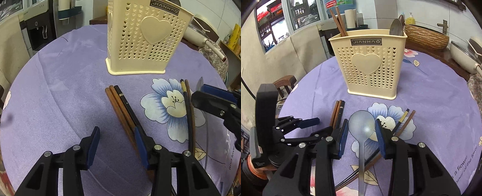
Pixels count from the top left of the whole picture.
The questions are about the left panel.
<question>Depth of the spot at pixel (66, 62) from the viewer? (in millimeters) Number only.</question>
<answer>200</answer>
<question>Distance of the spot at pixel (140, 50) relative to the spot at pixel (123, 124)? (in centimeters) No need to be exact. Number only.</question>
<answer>12</answer>
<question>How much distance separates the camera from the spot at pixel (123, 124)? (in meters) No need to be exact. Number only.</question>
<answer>0.13</answer>
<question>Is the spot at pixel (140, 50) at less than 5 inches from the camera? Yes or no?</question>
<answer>no</answer>
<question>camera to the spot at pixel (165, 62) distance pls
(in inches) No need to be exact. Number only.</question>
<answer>8</answer>
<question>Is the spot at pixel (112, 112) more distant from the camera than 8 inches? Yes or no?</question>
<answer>no</answer>
